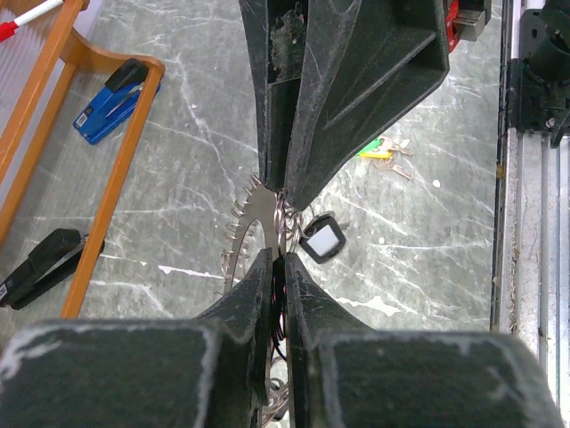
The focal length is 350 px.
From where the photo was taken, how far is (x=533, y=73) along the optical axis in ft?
1.533

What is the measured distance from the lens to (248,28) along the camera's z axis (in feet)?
0.397

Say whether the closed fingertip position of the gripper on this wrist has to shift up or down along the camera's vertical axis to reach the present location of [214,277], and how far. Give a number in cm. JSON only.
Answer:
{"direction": "down", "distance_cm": 6.5}

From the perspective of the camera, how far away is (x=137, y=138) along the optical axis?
21.82 inches

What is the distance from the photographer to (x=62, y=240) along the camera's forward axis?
45.1 cm

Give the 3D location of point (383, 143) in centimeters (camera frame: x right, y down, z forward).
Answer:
(13.9, -10.2, 48.7)

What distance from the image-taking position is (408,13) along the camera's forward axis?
11.6 centimetres

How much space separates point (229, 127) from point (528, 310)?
466 mm

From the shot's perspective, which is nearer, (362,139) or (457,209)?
(362,139)

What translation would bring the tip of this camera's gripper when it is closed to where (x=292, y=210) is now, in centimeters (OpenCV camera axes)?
(0.3, -2.1, 0.7)

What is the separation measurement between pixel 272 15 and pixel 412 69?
5.9cm

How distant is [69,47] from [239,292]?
63.8 cm

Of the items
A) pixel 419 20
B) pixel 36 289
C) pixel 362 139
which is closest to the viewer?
pixel 419 20

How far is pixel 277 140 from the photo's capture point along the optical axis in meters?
0.139

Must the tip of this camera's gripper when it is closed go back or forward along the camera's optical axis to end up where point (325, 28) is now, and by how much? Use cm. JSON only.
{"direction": "back", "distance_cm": 5.1}

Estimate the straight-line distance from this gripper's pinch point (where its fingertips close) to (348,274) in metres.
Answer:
0.313

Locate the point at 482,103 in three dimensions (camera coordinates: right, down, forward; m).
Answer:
(0.277, -0.157, 0.484)

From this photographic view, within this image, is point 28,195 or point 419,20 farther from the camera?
point 28,195

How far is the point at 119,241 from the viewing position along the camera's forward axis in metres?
0.514

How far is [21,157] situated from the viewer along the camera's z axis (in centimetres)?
55.8

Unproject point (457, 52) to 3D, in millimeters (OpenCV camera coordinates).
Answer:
(258, -244, 514)

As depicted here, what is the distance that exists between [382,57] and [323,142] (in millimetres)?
35

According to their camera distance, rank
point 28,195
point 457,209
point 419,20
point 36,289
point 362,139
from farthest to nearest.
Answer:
point 28,195 → point 36,289 → point 457,209 → point 362,139 → point 419,20

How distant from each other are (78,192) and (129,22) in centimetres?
33.8

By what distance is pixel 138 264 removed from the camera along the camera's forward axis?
499mm

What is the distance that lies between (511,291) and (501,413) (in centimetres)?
46.1

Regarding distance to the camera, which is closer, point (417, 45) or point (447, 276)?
point (417, 45)
